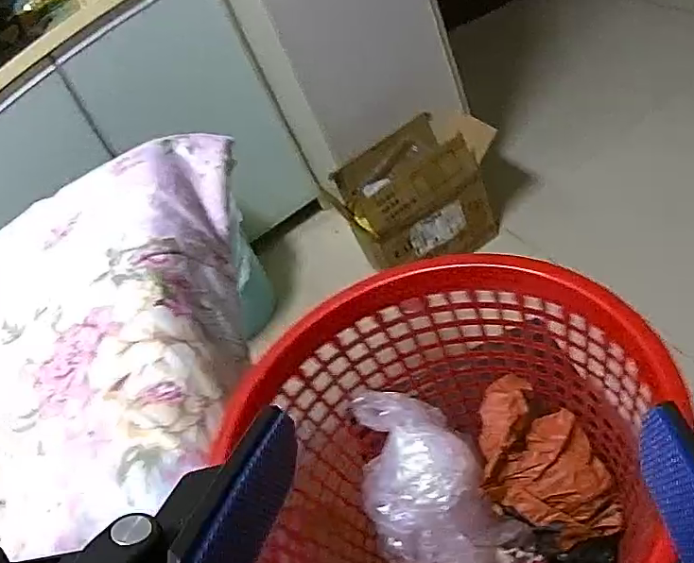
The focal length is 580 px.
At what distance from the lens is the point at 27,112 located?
1.071m

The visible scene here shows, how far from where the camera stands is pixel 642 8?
1.725m

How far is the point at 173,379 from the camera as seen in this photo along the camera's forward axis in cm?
29.7

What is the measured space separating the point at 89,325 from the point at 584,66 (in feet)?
5.450

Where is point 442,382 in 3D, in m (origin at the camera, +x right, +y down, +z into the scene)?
(0.052, 0.057, 0.320)

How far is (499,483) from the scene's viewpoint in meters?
0.291

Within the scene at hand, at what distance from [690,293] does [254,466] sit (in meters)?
1.057

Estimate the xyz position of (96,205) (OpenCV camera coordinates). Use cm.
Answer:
(-22.2, -6.4, 47.6)

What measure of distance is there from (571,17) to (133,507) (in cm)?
211.3

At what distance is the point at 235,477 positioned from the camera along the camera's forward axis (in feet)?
0.305

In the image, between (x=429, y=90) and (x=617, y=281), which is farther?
(x=429, y=90)

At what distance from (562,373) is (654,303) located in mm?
807

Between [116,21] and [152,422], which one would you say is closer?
[152,422]

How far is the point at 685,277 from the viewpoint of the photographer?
963mm

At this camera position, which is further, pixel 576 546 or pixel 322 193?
pixel 322 193

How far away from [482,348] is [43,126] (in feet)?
3.755

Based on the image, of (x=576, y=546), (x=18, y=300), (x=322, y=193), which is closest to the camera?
(x=576, y=546)

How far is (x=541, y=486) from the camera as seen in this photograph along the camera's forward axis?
0.283 meters

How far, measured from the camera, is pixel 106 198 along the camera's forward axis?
476 mm

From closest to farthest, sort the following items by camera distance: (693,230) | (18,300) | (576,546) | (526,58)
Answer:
1. (576,546)
2. (18,300)
3. (693,230)
4. (526,58)

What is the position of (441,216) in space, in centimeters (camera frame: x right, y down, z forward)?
(18.6, -12.9, 114.4)

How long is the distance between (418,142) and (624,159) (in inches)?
19.72

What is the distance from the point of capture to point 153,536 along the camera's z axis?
77 mm
